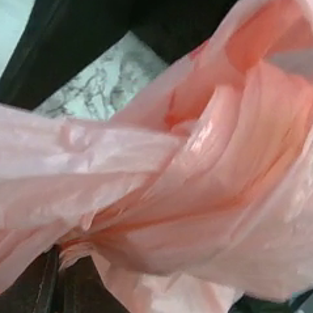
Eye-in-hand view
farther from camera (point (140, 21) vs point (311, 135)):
Point (140, 21).
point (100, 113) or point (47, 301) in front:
Point (47, 301).
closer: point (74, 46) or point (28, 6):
Point (74, 46).
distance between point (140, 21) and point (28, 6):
196 millimeters.
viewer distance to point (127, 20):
229 millimeters.
